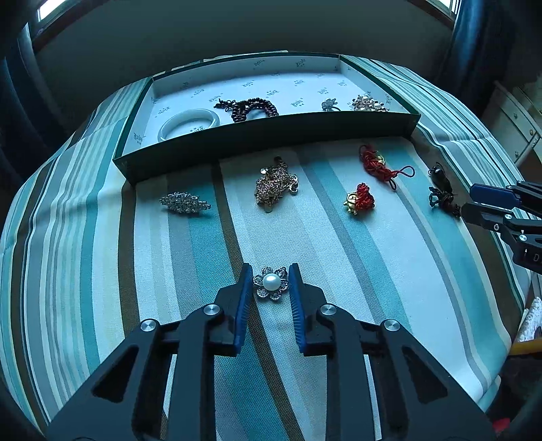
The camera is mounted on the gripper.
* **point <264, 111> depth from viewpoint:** 216 mm
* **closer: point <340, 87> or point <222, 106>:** Point <222, 106>
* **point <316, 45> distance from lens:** 510 mm
